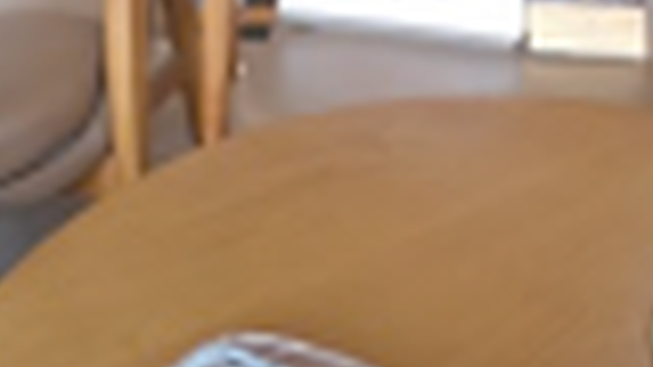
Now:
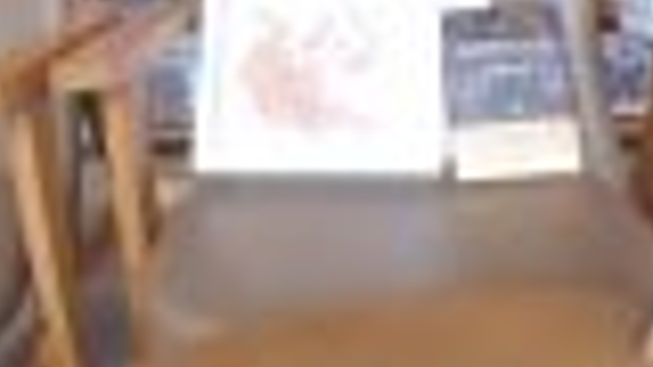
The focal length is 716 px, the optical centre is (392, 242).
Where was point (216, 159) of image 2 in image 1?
[301, 1]
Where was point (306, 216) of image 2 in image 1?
[388, 60]
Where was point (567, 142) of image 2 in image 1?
[634, 29]
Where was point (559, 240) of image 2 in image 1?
[628, 107]
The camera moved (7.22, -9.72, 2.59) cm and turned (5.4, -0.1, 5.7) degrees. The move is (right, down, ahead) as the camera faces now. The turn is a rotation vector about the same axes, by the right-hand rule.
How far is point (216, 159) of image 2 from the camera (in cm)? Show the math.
In image 1: (301, 1)
Lens distortion: too large to triangulate
Estimated depth: about 82.4 cm
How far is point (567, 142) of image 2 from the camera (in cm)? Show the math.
In image 1: (634, 29)
Lens distortion: too large to triangulate
Estimated depth: about 83.9 cm
